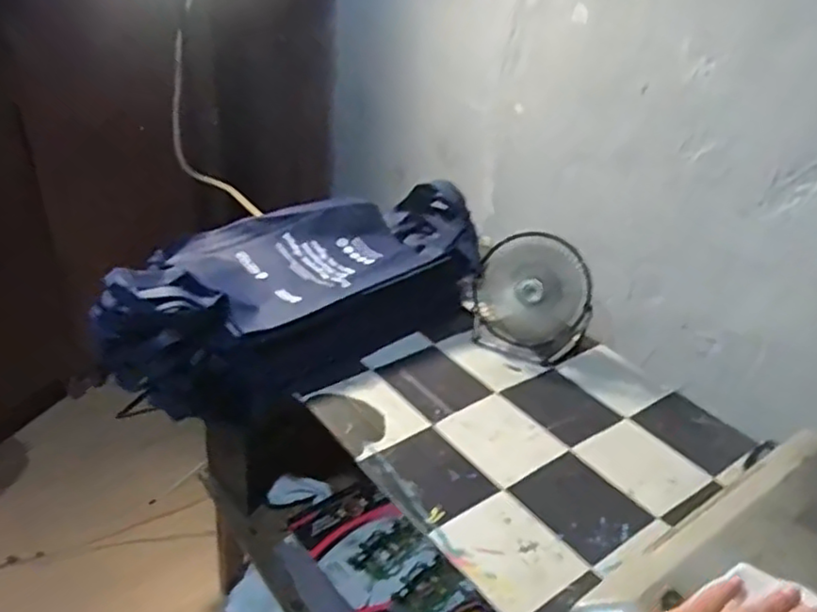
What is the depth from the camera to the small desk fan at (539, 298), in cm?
108.3
